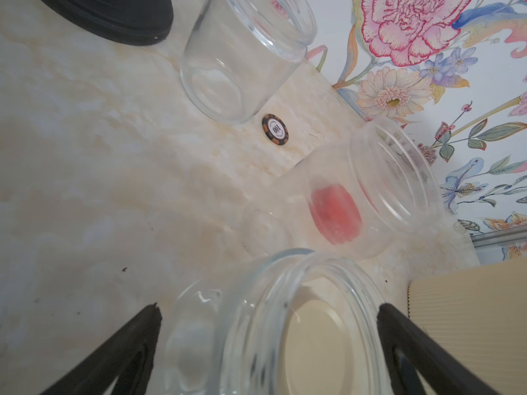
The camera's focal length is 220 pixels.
* **the jar at pixel (x=250, y=40) side relative to gripper (left/right):** left
* **end effector to the jar at pixel (x=250, y=40) axial:** 11.7 cm
* **L/R offset from the gripper to the small poker chip:** right 0.5 cm
* **the small poker chip forward separation from fingertips along the tool axis:** 21.4 cm
